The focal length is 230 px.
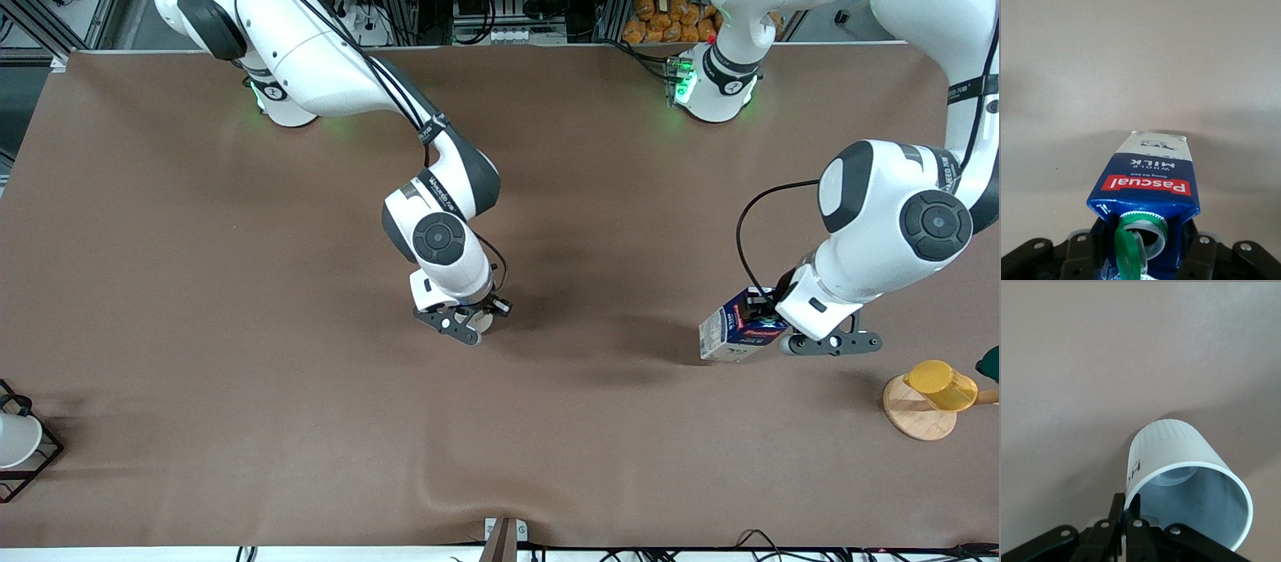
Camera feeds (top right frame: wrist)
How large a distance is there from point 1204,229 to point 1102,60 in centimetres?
34.4

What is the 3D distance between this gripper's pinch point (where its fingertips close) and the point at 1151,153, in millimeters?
76

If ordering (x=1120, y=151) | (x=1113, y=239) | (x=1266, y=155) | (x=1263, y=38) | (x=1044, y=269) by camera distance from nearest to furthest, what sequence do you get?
(x=1044, y=269) → (x=1113, y=239) → (x=1120, y=151) → (x=1263, y=38) → (x=1266, y=155)

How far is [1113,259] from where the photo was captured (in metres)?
0.137

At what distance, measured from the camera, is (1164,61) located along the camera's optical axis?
1.201 ft

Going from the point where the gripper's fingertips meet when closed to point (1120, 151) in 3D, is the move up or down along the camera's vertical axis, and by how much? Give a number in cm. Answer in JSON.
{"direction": "up", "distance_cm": 5.3}

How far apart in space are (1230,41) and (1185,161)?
0.826 feet

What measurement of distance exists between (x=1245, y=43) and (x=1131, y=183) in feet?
1.058

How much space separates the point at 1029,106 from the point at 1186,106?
0.864 ft

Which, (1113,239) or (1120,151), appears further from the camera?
(1120,151)

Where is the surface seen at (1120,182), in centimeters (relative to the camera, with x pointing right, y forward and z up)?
(-1.4, 15.5, -2.9)

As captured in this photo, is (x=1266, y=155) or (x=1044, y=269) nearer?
(x=1044, y=269)

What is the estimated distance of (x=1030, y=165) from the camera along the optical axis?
41.2 centimetres

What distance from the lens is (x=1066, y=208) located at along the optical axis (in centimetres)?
41.9

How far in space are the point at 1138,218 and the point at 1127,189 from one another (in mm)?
22

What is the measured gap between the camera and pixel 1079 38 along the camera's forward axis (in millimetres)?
372

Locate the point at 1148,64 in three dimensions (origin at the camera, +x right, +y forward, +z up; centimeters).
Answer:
(1.2, 36.9, 12.3)

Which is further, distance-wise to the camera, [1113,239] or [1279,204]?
[1279,204]

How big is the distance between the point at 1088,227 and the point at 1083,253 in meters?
0.344

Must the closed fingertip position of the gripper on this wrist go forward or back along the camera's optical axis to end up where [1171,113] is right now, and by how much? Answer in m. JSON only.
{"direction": "forward", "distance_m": 0.214}

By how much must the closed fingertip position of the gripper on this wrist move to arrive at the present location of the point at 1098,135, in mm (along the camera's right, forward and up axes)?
(-77, 230, 71)

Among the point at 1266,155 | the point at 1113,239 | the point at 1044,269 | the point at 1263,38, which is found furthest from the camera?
the point at 1266,155

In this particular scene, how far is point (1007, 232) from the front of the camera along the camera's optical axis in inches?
17.12

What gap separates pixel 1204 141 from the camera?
1.247 ft

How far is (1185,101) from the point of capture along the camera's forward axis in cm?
37.3

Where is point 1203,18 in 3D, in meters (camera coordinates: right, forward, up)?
(0.099, 0.351, 0.193)

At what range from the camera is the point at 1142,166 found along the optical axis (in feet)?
0.605
